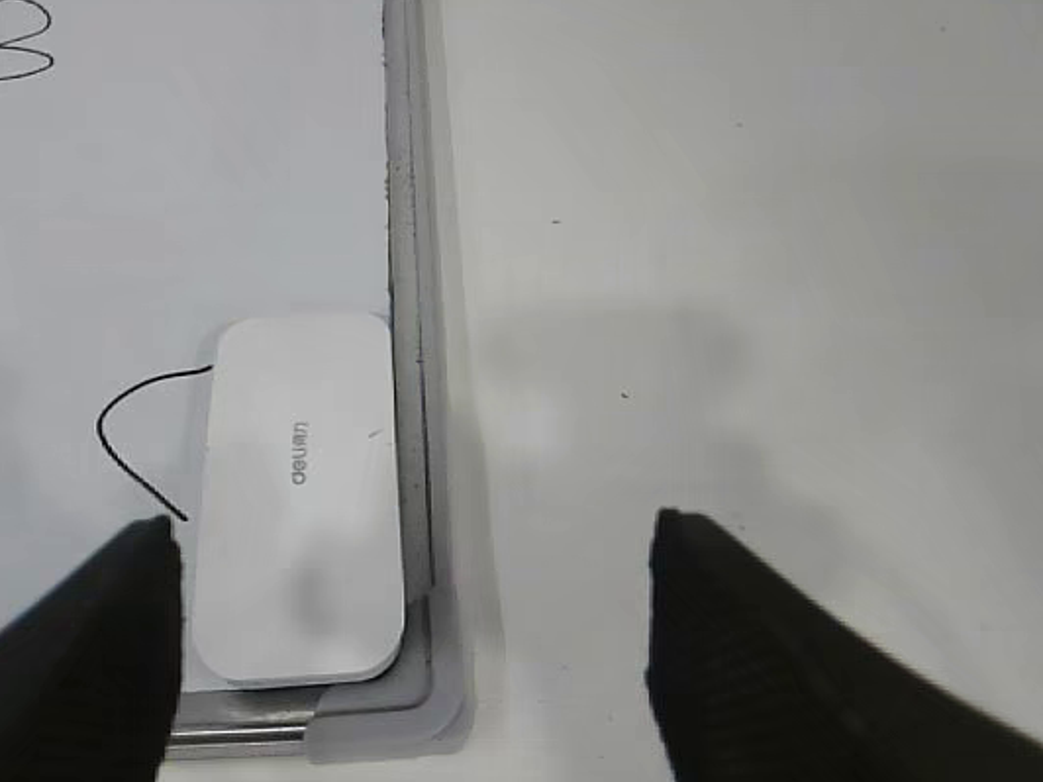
Measured side to side, is the white eraser larger than 0.98 in? -> Yep
In this picture, how far from the camera is the white eraser? -> Approx. 11.6 in
